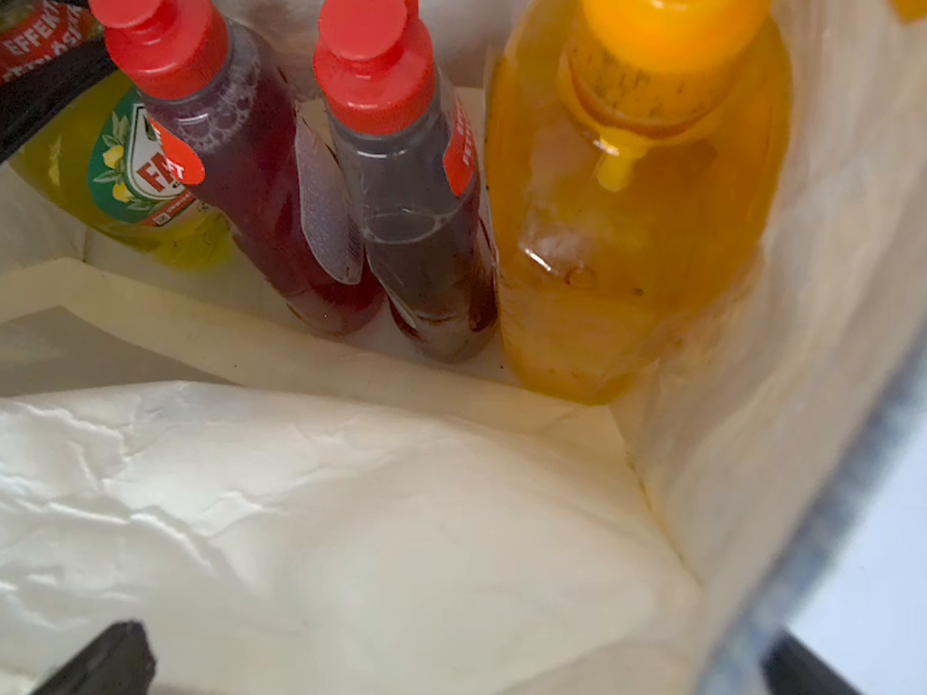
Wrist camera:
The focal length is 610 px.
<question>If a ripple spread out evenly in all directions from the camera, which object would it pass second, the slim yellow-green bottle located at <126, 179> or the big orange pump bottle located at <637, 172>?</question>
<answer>the slim yellow-green bottle</answer>
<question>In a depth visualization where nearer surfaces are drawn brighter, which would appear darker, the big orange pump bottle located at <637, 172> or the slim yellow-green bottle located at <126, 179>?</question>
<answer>the slim yellow-green bottle</answer>
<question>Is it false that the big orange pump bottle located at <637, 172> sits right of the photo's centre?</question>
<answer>no</answer>
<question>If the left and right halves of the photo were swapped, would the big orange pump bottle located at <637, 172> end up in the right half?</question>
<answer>no</answer>
